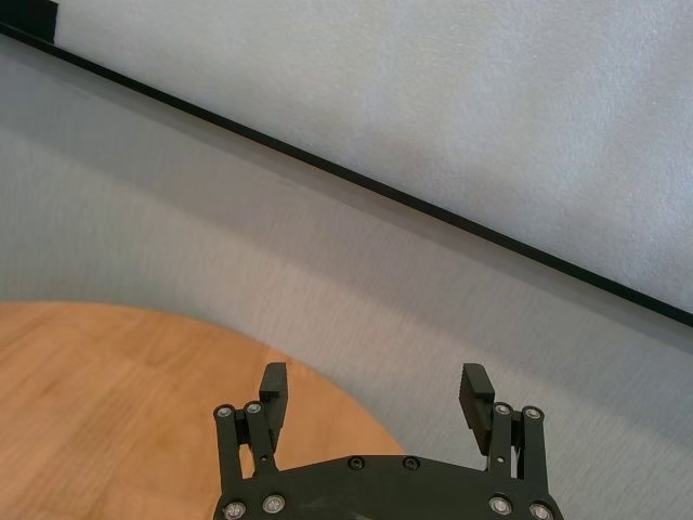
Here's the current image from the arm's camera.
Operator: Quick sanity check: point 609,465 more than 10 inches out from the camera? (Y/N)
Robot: Y
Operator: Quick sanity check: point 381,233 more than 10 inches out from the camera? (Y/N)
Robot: Y
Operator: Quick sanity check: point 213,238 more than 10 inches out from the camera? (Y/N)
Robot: Y
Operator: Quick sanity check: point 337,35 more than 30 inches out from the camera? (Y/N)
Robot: N
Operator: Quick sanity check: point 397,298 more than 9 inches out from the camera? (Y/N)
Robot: Y
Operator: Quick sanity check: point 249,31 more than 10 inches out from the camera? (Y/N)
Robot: Y
